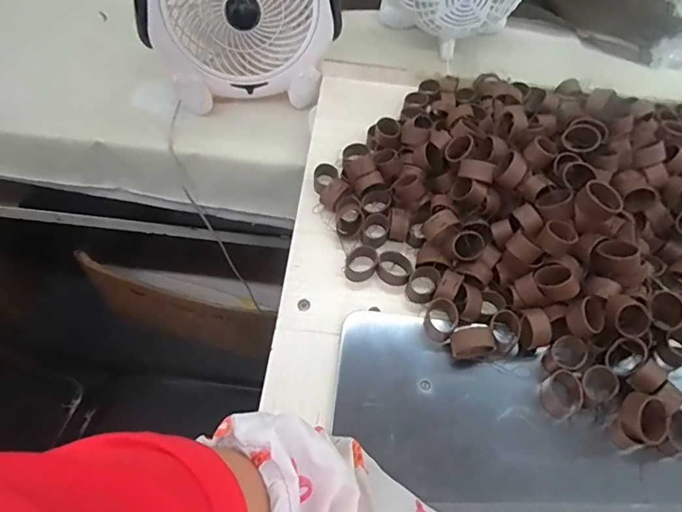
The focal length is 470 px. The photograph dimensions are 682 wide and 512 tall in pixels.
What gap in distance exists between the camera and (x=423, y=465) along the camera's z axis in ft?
1.191

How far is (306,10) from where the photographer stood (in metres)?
0.594

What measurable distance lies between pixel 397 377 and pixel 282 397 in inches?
3.94

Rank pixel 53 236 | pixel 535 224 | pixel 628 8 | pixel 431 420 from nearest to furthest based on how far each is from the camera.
1. pixel 431 420
2. pixel 535 224
3. pixel 628 8
4. pixel 53 236

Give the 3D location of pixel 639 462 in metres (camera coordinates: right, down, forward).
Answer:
(0.247, 0.170, 0.386)

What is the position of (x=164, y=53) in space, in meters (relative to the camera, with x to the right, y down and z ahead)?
(-0.237, -0.272, 0.629)

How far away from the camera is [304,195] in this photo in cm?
52.8

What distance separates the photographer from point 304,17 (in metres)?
0.599

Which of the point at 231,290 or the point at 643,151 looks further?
the point at 231,290

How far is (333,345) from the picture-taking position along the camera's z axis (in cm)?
42.2

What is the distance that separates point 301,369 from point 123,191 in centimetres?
43.7

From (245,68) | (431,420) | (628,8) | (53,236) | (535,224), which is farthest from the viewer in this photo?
(53,236)

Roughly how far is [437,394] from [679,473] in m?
0.200

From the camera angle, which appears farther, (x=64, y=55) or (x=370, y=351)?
(x=64, y=55)

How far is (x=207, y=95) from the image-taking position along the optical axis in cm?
64.7

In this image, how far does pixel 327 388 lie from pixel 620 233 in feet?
1.013

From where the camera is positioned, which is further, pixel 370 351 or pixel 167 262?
pixel 167 262

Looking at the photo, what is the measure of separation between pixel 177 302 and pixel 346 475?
0.908m

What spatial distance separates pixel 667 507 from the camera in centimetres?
35.7

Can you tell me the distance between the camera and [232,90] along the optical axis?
649mm

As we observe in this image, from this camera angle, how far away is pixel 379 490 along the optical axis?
30.7 centimetres

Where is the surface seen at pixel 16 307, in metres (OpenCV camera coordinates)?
(-0.794, 0.127, 1.146)

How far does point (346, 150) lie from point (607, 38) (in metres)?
0.626
